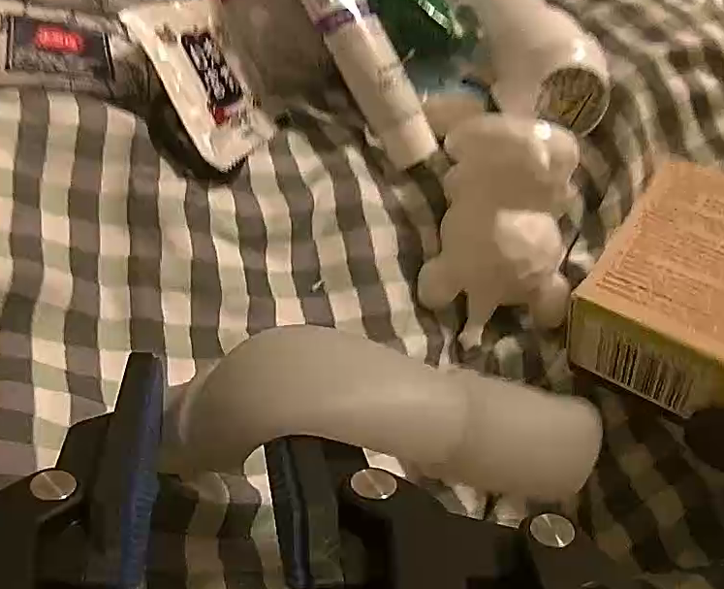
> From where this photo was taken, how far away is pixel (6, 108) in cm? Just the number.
14.9
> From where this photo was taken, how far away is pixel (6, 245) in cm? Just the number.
13.4
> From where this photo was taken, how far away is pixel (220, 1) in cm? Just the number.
21.4
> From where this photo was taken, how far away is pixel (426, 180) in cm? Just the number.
21.9
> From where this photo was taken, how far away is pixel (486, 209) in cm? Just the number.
18.9
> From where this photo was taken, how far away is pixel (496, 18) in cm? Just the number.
22.7
